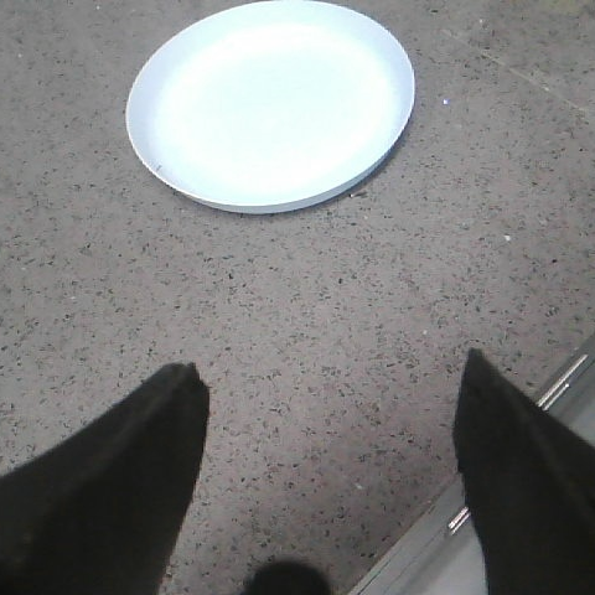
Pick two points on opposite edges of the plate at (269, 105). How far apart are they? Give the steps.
Actual size ≈ 18.1 cm
Opposite edges: (127, 106), (412, 106)
Apparent size = 412 − 127 = 285 px
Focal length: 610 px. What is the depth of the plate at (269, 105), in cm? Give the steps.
Depth = focal length × actual size / apparent size = 610 × 18.1 / 285 = 38.7 cm
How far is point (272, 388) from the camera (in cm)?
30.2
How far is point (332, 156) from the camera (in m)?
0.37
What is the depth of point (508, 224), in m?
0.34
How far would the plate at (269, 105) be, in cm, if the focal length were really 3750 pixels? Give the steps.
Depth = focal length × actual size / apparent size = 3750 × 18.1 / 285 = 238.2 cm
